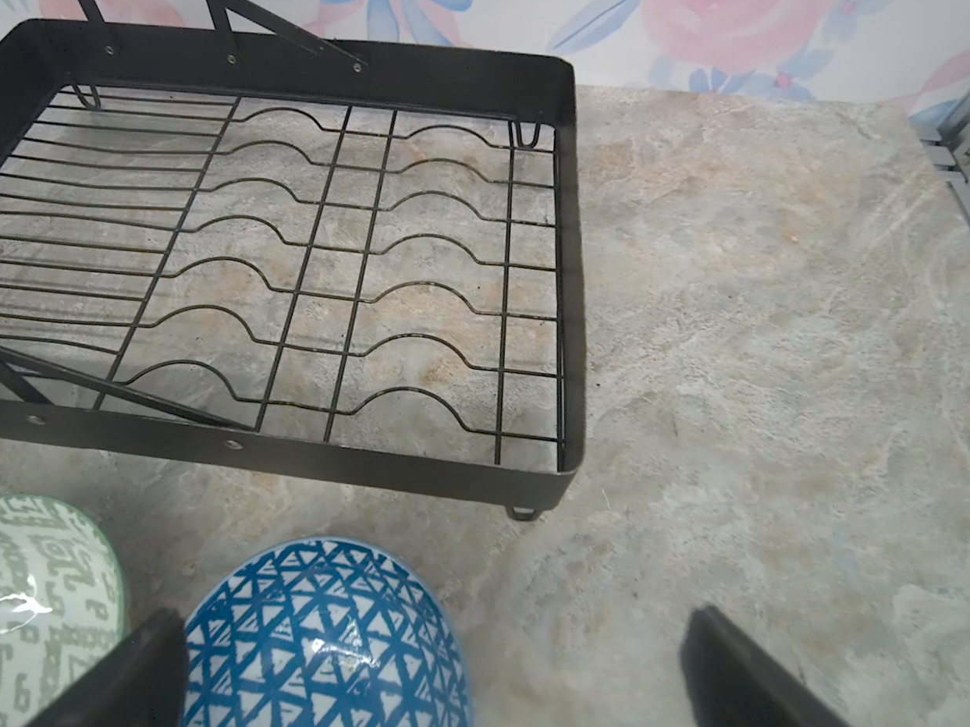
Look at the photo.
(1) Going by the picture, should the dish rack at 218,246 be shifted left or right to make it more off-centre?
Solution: left
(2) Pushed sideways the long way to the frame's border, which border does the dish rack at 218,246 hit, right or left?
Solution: right
